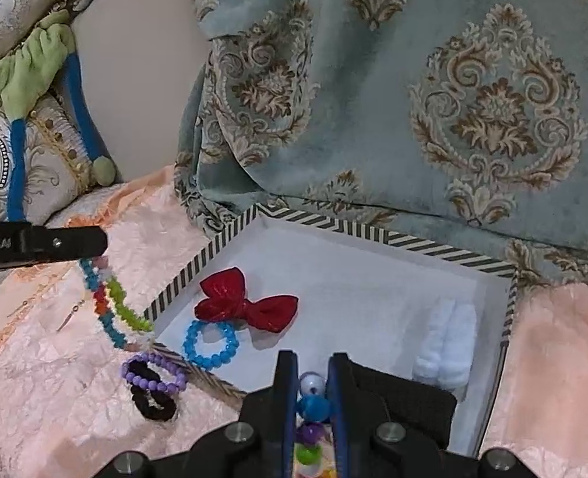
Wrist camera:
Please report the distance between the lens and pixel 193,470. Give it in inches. Around 2.4 in
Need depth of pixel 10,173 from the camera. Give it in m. Around 0.600 m
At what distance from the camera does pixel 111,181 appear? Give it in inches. Around 32.0 in
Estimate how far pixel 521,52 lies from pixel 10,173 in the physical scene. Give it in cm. Around 93.0 cm
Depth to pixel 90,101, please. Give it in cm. Around 73.9 cm
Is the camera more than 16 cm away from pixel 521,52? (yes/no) Yes
